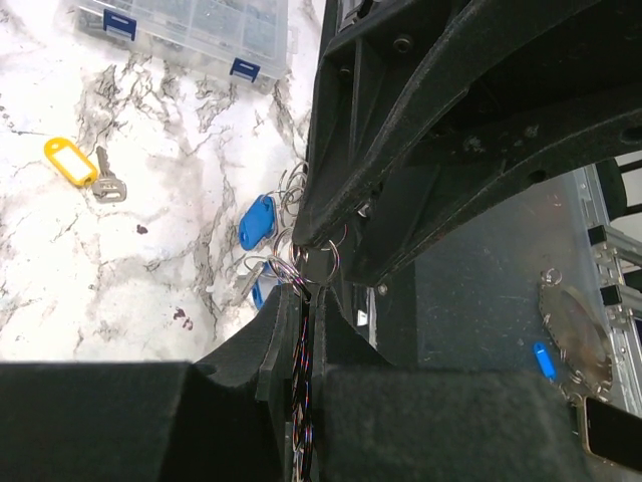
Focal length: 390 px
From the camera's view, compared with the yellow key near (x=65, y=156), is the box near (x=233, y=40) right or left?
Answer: Right.
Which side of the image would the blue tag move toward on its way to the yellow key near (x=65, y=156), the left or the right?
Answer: Left.
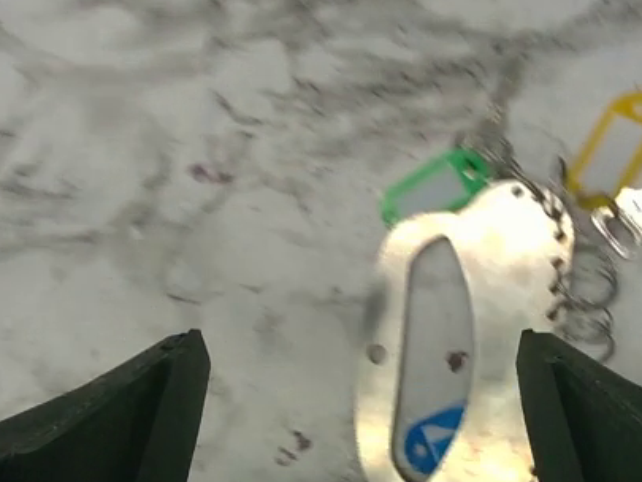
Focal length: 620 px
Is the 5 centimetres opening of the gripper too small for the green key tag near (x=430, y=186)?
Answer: No.
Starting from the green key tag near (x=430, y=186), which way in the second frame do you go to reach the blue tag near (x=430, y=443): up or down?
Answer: Down.
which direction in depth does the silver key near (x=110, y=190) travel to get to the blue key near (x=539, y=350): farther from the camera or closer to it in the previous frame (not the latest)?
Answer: Farther.
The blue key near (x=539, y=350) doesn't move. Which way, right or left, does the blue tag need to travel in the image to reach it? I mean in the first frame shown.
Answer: Right.
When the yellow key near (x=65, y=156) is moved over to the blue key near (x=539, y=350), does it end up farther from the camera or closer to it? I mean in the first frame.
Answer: Farther.
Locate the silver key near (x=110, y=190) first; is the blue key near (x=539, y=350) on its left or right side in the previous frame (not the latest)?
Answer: Right.
